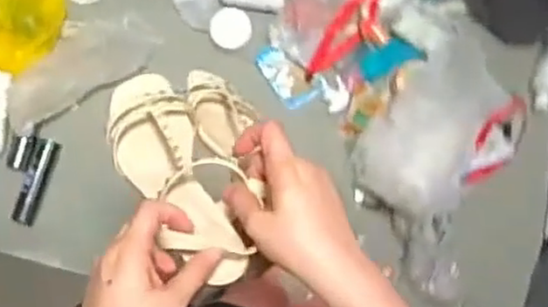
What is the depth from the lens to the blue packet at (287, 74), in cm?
148.2
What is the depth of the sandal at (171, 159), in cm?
59.9
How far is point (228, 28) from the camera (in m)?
1.463
